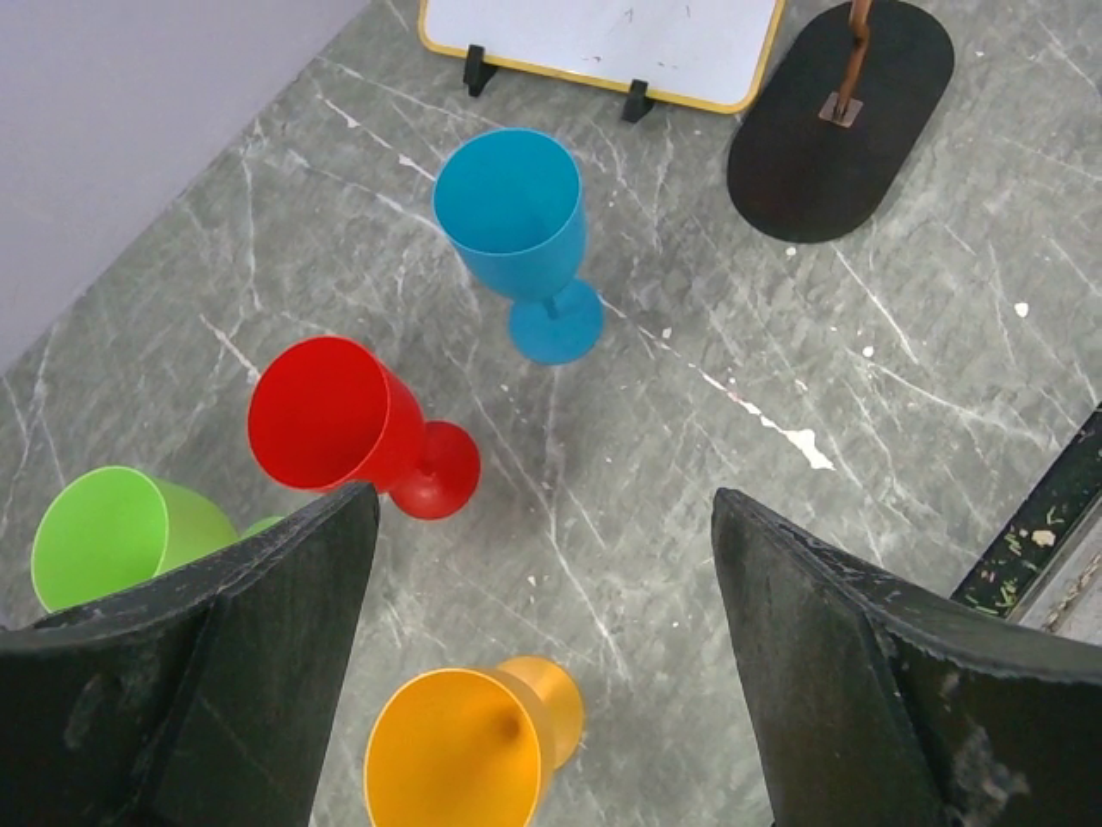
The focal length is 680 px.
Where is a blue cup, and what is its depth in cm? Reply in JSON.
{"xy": [507, 193], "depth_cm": 42.3}
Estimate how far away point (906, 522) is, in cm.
43.9
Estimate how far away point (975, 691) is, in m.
0.06
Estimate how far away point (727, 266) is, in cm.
51.0
